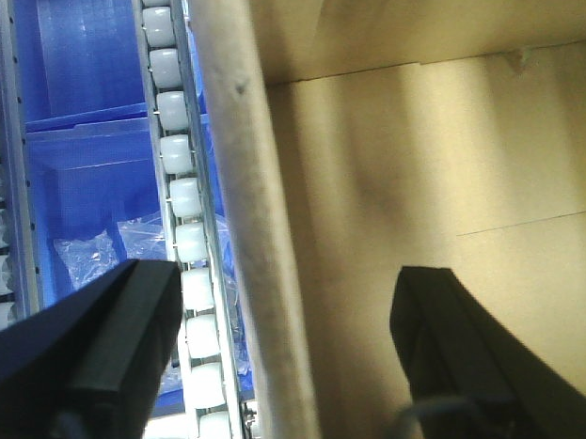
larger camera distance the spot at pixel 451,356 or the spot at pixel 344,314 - The spot at pixel 344,314.
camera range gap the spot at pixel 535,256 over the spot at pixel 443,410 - 244 millimeters.
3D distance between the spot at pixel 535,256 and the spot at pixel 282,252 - 301 millimeters.
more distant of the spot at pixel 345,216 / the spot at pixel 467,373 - The spot at pixel 345,216.
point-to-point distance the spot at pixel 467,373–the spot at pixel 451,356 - 5 millimeters.
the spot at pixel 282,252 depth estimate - 80 millimeters.
